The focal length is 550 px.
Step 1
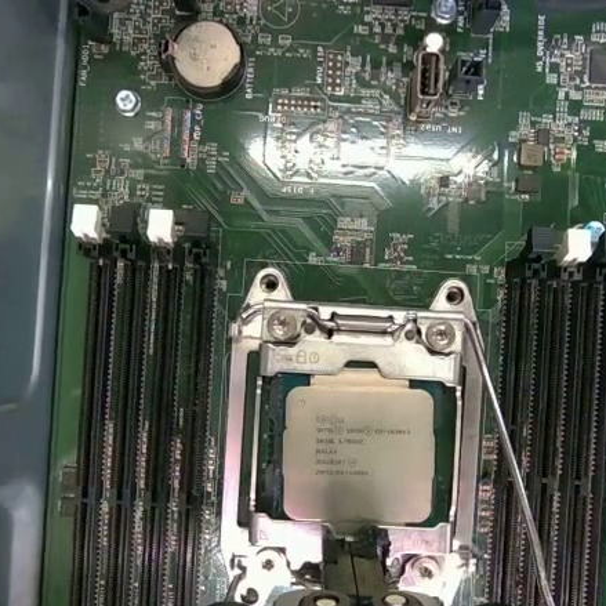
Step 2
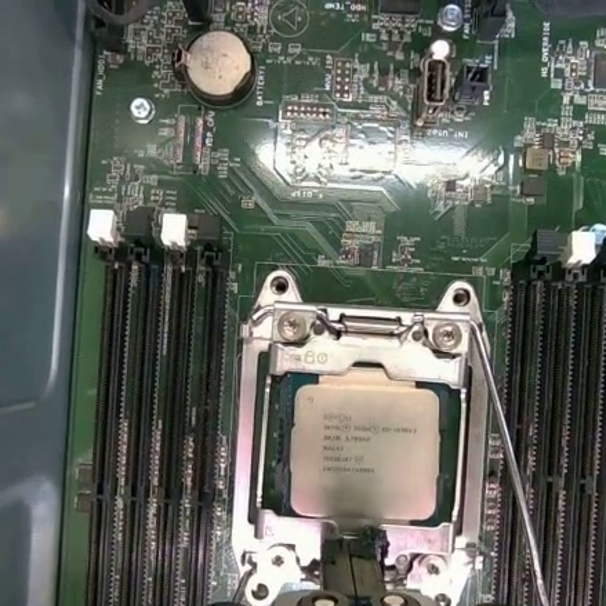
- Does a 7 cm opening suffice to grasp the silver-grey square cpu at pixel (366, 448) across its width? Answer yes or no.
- yes
